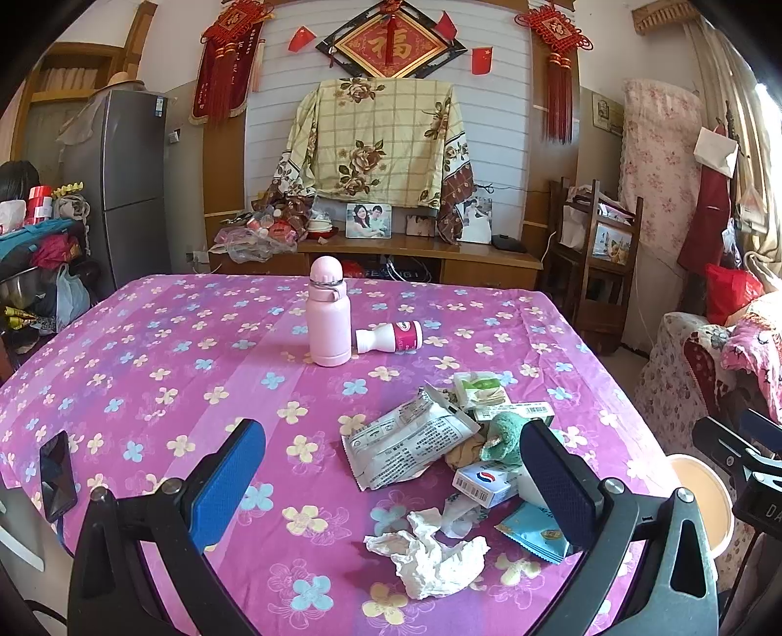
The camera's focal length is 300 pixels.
- Suppose a depth sensor read the pink bottle seen at x=327, y=303 as exactly as far away as the tissue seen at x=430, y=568, and the reading for the tissue was accurate. Was the reading for the pink bottle seen at x=327, y=303 too high or too low?
- too low
- A robot ignoring depth compares the image sizes of the tissue and the pink bottle seen at x=327, y=303. Would it underestimate or overestimate the true size of the tissue relative to the pink bottle seen at x=327, y=303?
- overestimate
